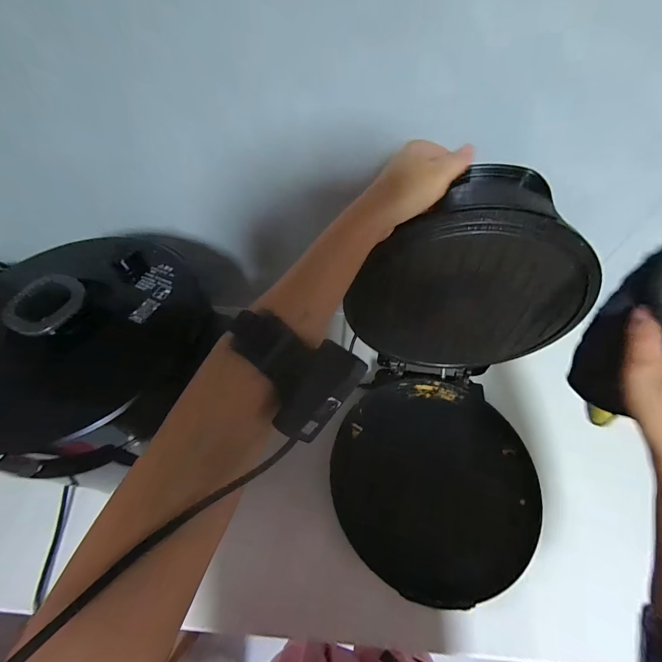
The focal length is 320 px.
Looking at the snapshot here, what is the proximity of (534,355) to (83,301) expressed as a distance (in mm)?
648

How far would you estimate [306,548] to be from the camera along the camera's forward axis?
1.949 ft

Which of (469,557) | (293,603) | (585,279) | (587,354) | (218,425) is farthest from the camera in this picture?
(293,603)

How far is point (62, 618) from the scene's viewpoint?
0.449 ft

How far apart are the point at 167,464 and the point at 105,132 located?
832 mm

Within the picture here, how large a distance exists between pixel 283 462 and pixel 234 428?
16.60 inches

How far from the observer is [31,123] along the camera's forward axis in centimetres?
55.3

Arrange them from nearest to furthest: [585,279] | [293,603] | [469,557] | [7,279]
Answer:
[585,279], [7,279], [469,557], [293,603]

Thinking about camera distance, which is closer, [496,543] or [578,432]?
[496,543]

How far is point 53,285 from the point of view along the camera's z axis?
0.304 metres

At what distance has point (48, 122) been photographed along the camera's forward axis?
582mm

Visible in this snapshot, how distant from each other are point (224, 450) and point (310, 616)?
0.546 meters

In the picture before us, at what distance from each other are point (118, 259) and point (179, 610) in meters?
0.328

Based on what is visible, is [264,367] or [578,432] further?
[578,432]

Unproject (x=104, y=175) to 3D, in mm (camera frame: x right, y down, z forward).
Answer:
(-522, -358, 736)

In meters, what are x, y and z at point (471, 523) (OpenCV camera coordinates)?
(0.191, 0.262, 0.435)

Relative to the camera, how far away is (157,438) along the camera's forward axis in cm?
20.5

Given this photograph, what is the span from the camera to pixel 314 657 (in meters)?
0.476

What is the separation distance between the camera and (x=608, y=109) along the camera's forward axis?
616mm

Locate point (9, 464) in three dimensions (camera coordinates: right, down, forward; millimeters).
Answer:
(-282, 117, 280)

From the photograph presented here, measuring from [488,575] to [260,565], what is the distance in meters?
0.365

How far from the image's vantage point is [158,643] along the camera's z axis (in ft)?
0.526

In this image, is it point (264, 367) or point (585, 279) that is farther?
point (585, 279)
